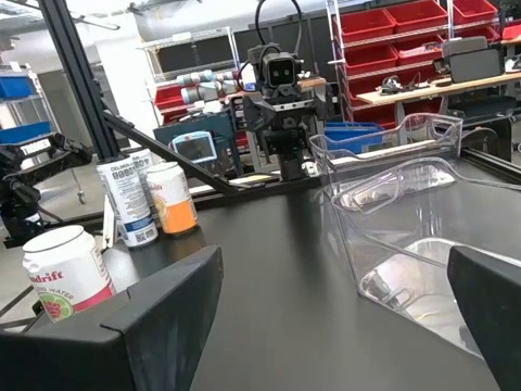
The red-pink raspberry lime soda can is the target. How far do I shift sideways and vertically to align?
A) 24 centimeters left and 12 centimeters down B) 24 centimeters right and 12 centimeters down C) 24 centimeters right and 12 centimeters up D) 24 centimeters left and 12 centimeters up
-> A) 24 centimeters left and 12 centimeters down
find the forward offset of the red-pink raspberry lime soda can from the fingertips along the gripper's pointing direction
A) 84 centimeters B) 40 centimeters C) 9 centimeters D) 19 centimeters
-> D) 19 centimeters
